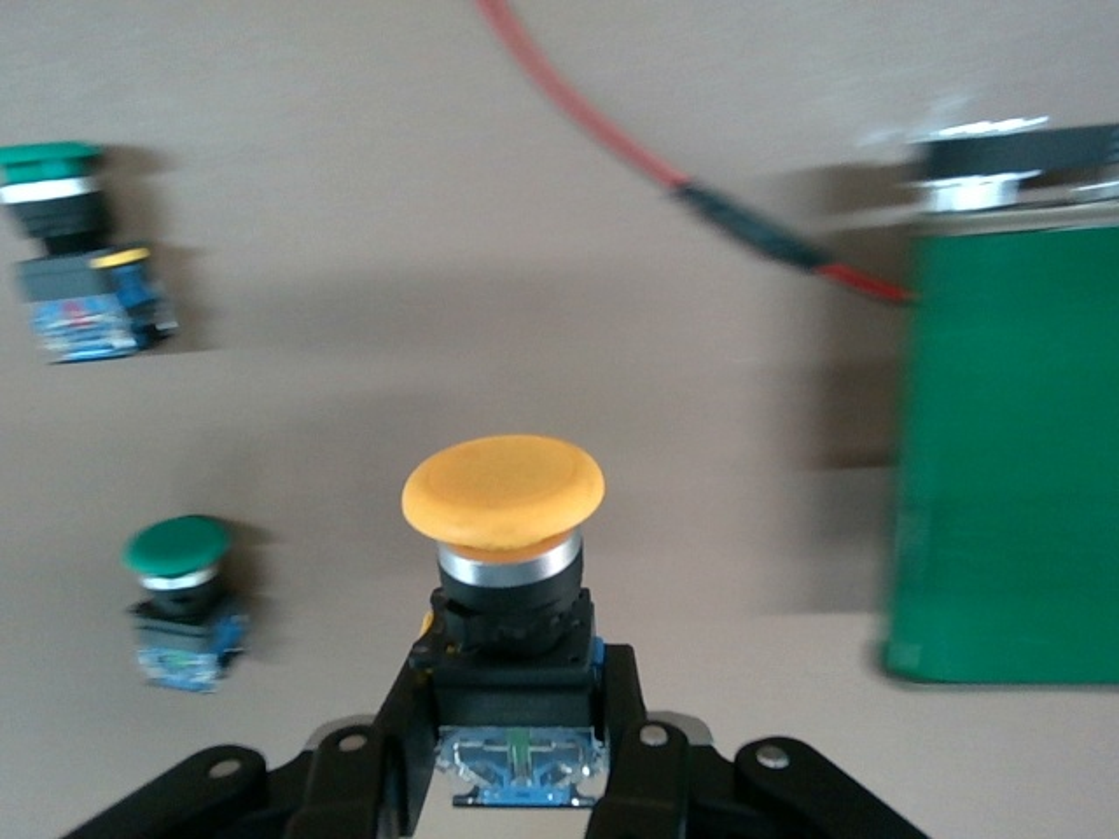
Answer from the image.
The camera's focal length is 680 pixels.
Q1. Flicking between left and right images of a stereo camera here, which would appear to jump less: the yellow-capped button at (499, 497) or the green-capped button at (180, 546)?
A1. The green-capped button

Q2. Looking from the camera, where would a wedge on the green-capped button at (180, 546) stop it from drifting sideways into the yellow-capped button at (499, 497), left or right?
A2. Right

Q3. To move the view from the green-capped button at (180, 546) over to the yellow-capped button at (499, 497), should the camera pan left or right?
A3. Right

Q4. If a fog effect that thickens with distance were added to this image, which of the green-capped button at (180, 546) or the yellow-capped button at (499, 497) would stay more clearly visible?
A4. The yellow-capped button

